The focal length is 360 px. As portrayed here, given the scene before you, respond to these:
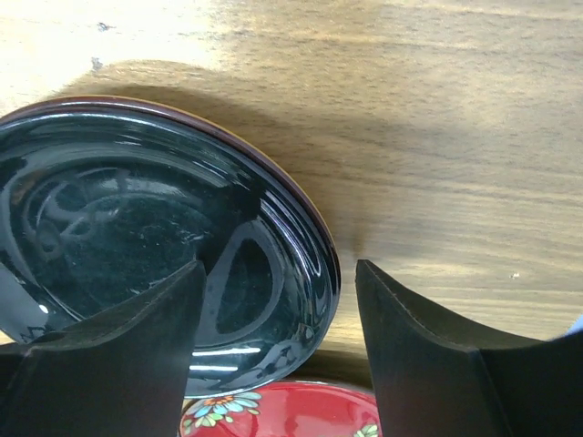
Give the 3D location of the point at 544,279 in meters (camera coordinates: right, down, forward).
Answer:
(0.111, 0.026, 0.156)

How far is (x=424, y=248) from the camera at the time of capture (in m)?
0.15

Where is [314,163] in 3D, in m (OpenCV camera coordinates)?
(0.008, -0.021, 0.131)

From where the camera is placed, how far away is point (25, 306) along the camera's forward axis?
6.12 inches

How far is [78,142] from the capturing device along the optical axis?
0.12 metres

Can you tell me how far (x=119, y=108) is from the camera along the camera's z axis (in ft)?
0.35

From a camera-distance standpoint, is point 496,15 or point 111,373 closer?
point 111,373

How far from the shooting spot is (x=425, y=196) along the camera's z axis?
136 mm

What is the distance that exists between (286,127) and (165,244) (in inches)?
2.58

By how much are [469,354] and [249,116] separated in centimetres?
9.8

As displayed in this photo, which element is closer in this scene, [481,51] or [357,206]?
[481,51]

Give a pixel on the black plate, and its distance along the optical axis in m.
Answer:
[119,209], 0.133 m

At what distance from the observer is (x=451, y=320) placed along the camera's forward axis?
3.27 inches

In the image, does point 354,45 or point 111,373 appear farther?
point 354,45

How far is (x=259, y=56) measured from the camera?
110mm

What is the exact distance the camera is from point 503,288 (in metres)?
0.16

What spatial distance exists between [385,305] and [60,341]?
78mm

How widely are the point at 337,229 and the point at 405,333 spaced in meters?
0.07
